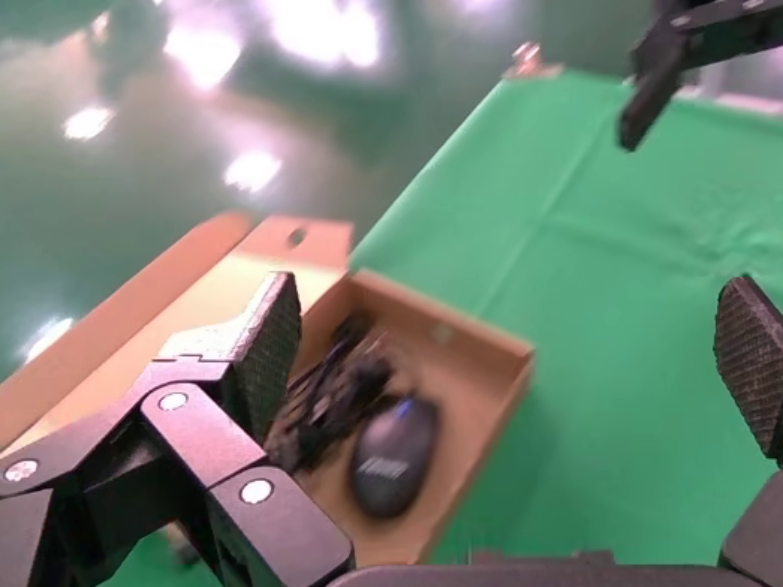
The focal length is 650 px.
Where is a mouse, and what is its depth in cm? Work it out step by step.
Pixel: (392, 451)
Endpoints: (372, 515), (411, 397)
Size in pixels = sqrt((411 - 372)^2 + (515 - 397)^2) = 124 px
Real size: about 9.4 cm
Distance = focal length * real size / size in pixels = 650 * 9.4 / 124 = 49.3 cm
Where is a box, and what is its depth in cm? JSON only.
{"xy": [491, 358], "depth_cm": 54.7}
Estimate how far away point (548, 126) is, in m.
0.813
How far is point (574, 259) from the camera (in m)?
0.662
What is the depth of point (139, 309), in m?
0.633
